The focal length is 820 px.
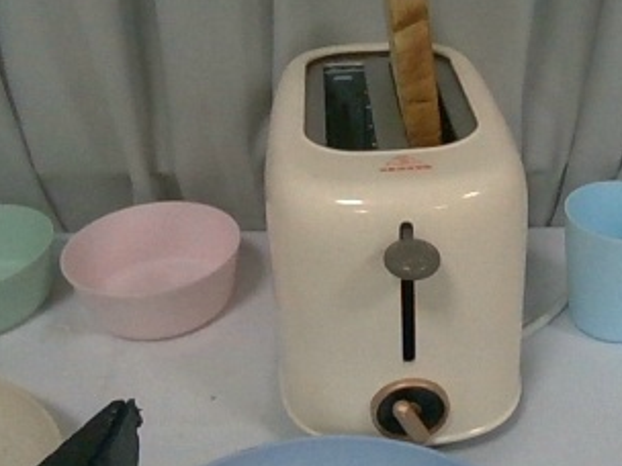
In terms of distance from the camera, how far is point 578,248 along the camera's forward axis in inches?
19.07

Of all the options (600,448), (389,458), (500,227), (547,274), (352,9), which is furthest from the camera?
(547,274)

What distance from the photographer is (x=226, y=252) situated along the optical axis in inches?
22.62

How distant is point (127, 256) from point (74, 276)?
63 millimetres

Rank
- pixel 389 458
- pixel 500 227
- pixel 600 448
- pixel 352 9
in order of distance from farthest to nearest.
1. pixel 352 9
2. pixel 600 448
3. pixel 389 458
4. pixel 500 227

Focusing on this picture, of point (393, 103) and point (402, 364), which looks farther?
point (393, 103)

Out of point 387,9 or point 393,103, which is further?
point 393,103

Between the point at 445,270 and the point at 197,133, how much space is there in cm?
26.1

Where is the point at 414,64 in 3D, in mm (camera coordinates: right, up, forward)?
(53, 86, 410)

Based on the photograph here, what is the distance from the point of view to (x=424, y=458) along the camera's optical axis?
396 millimetres

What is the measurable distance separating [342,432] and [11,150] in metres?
0.341

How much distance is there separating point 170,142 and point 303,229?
244 mm

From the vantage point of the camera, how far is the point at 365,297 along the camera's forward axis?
1.231 ft

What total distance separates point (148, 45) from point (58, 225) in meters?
0.175

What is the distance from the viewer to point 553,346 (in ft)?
1.657

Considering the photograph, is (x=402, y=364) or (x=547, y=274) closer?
(x=402, y=364)

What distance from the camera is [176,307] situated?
519 millimetres

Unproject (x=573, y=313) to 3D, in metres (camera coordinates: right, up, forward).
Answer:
(0.171, -0.053, 0.519)

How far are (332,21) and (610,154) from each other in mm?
220

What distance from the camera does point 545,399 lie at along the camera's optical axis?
0.465 meters

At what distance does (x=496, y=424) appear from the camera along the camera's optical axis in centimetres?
42.2

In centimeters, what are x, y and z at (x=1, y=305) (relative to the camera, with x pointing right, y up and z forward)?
(-19.8, -4.7, 53.9)

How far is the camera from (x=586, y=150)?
56.6 cm
